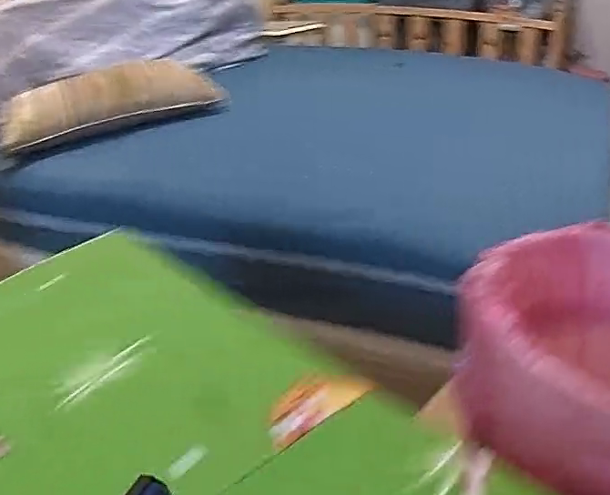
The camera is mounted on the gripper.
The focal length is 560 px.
Locate the blue sheet and estimate the distance from the camera (cm). x=359, y=156, 101 centimetres
